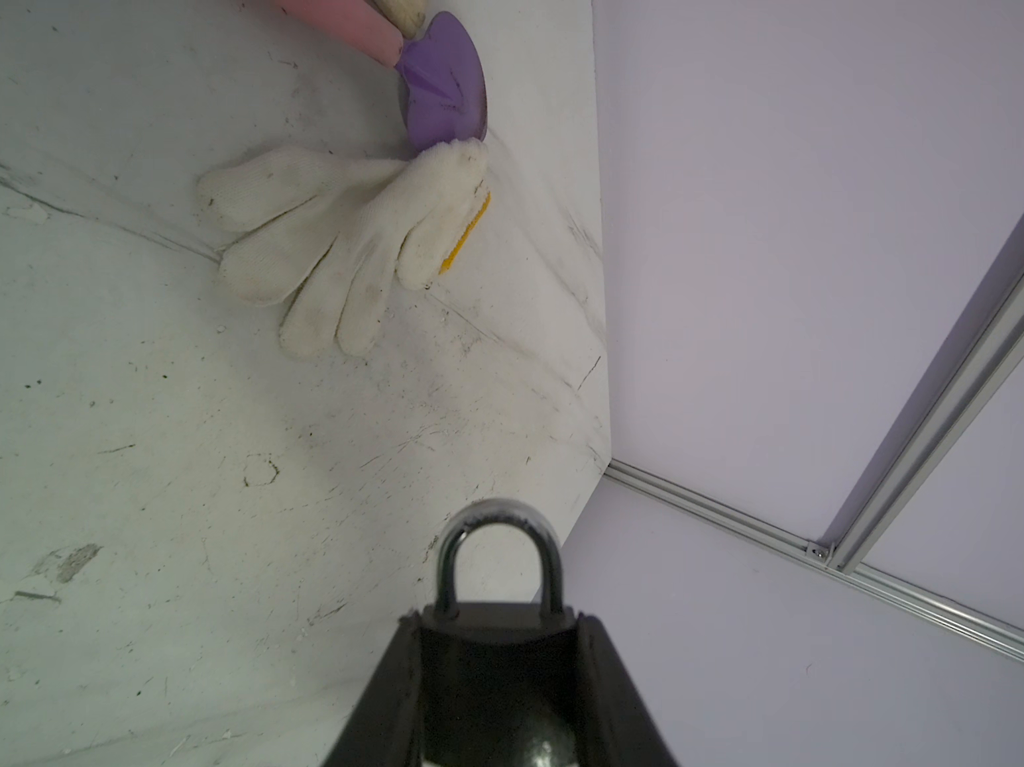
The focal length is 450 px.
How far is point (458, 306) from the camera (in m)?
0.37
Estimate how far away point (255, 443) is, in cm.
25.8
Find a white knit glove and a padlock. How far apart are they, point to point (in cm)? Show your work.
White knit glove: at (356, 222), depth ≈ 24.8 cm
Padlock: at (498, 650), depth ≈ 8.5 cm
Gap in the image plane ≈ 15.6 cm
Depth gap = 24.8 − 8.5 = 16.3 cm
Total distance = √(gap in the image plane² + depth gap²) = √(15.6² + 16.3²) = 22.6 cm
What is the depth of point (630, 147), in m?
0.49
